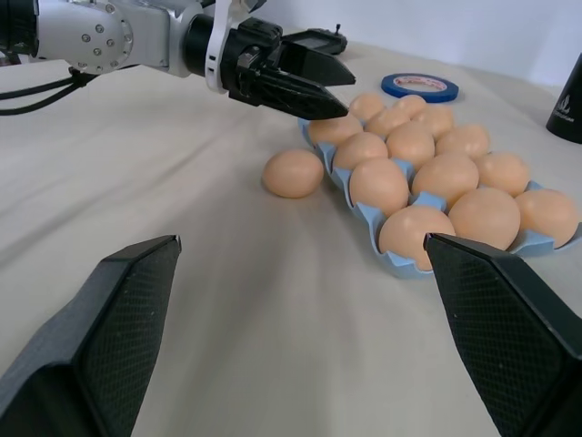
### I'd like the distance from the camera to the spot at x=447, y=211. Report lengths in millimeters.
Close to 255mm.

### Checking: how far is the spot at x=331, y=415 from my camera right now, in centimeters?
Roughly 16.4cm from the viewpoint.

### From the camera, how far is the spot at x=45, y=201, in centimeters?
29.5cm.

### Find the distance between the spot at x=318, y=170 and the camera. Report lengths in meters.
I'd estimate 0.300m.

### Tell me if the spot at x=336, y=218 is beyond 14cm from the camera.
yes

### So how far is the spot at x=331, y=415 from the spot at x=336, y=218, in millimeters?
155mm or so.

